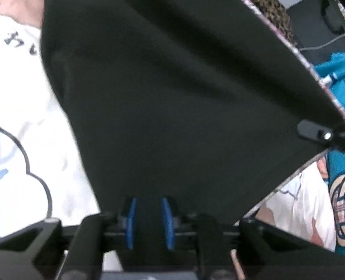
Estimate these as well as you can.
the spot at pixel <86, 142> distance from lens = 216 mm.
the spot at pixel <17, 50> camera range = 198 mm.
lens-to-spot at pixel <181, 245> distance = 98 mm.
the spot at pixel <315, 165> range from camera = 614 mm.
